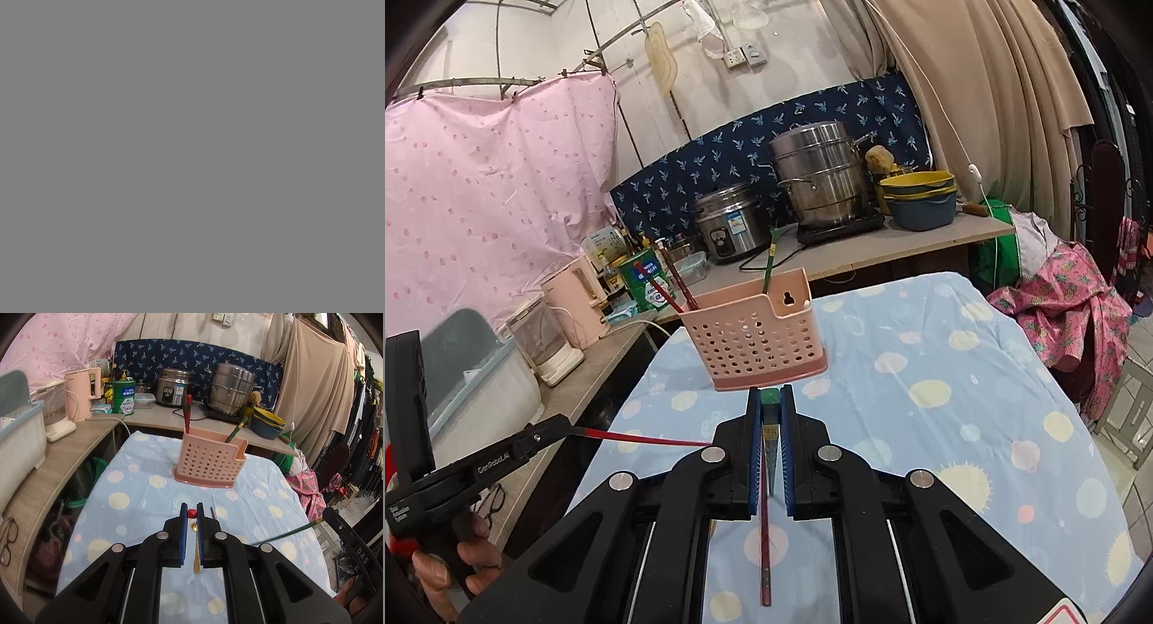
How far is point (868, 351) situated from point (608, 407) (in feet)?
2.236

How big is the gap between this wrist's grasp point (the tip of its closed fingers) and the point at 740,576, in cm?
22.2

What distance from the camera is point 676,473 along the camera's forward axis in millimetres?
65

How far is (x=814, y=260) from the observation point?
799mm

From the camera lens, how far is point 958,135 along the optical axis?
788 mm

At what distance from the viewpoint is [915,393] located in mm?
332

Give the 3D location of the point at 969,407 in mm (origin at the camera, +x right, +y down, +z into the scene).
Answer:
(230, 98, 280)

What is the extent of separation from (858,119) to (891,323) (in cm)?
97.9

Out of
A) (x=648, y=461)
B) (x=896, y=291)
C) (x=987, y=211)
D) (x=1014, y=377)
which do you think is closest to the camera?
(x=1014, y=377)

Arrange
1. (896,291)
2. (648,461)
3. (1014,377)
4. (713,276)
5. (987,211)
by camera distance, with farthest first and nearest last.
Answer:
(713,276) → (987,211) → (896,291) → (648,461) → (1014,377)

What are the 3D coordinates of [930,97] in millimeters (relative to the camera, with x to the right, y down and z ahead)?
(596, -839, 752)

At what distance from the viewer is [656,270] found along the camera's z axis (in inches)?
33.81

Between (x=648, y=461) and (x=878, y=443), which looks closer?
(x=878, y=443)

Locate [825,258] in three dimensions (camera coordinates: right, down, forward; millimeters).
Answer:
(146, -171, 781)

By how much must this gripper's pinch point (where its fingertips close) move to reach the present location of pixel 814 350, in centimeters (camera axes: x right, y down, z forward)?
(6.1, 0.5, 29.7)

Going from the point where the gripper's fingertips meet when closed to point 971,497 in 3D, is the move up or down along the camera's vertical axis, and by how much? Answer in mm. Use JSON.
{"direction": "down", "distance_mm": 127}

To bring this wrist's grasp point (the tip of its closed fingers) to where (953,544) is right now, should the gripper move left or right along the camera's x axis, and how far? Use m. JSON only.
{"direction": "right", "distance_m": 0.040}

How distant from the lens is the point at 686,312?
0.435m

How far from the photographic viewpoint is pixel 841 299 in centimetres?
60.6

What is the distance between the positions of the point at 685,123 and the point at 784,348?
4.158ft

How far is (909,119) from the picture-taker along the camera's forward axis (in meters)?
0.860

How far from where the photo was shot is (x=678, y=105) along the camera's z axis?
3.536 feet

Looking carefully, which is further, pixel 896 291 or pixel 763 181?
pixel 763 181

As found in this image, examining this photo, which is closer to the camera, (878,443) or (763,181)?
(878,443)

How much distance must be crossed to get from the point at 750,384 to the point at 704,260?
0.650m

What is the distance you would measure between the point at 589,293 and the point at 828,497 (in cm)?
91.1

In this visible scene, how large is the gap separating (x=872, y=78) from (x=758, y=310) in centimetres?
115.6
